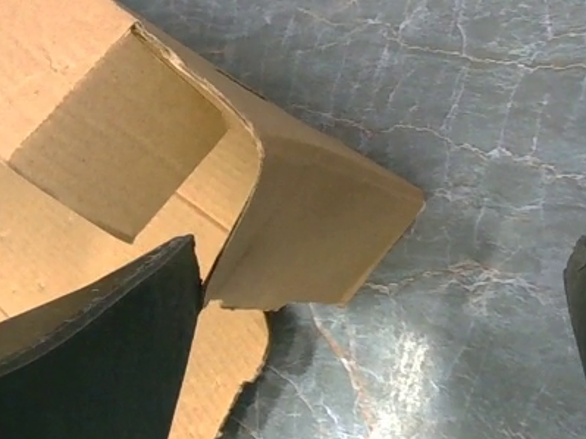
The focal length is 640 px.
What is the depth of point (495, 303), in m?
0.20
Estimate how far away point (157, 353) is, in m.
0.12
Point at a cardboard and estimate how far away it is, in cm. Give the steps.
Position in the image: (100, 109)
Opposite edges: (41, 189), (150, 25)
Size in the image = sqrt((150 - 41)^2 + (189 - 25)^2) = 197 px
True size: about 4.9 cm
Depth = focal length * true size / size in the image = 640 * 4.9 / 197 = 15.9 cm
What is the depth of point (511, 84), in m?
0.21
